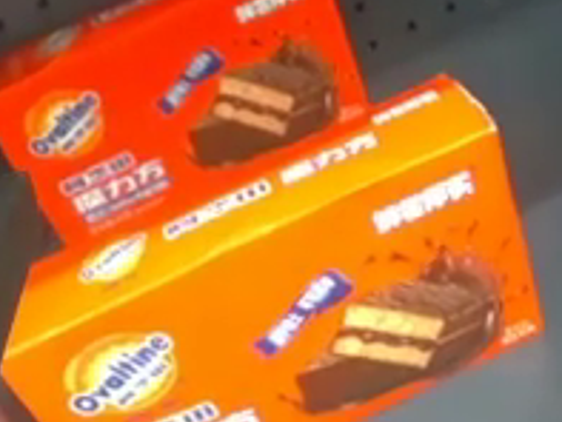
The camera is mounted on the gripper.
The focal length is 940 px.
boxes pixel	(263, 300)
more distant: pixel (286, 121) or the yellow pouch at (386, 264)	Not in this picture
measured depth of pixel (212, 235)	296 mm
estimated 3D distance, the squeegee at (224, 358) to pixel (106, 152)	Not in the image
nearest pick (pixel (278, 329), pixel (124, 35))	Pixel (278, 329)
